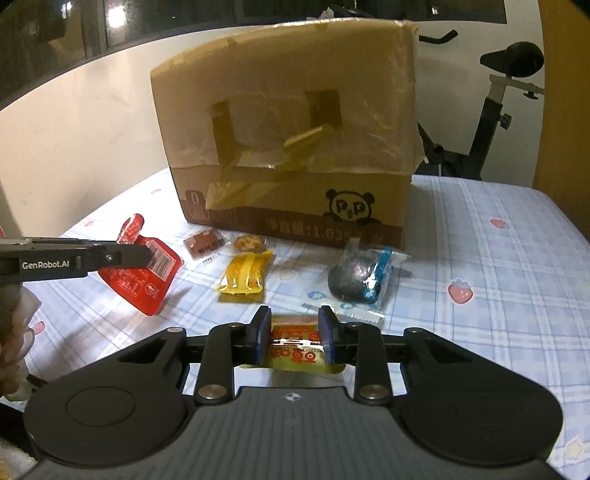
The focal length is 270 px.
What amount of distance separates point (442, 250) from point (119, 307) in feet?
1.117

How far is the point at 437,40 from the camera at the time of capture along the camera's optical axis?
84.3 centimetres

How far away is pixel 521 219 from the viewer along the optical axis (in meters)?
0.290

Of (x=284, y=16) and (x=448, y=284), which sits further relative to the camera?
(x=284, y=16)

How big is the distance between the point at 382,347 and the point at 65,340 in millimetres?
298

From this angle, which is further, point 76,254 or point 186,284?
point 186,284

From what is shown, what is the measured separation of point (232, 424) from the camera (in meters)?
0.046

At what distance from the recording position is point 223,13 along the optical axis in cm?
100.9

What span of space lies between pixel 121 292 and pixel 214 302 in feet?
0.274

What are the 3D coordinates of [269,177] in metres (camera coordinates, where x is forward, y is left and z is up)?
(0.253, 0.023, 0.063)

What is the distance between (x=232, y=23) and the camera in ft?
3.447

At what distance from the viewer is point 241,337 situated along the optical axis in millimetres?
97

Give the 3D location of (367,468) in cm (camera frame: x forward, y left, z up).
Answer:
(3.4, -1.2, -3.8)

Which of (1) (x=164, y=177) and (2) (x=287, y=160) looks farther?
(1) (x=164, y=177)

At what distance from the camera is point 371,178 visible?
226 millimetres

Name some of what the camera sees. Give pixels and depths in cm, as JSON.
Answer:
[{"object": "yellow packet", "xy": [245, 275], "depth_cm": 24.4}, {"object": "exercise bike", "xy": [494, 111], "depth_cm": 64.3}, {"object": "small brown packet", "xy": [205, 242], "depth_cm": 31.5}, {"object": "small orange snack", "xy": [249, 244], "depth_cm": 29.0}]

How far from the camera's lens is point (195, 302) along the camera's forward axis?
23.7 cm

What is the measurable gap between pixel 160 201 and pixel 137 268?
12.56 inches
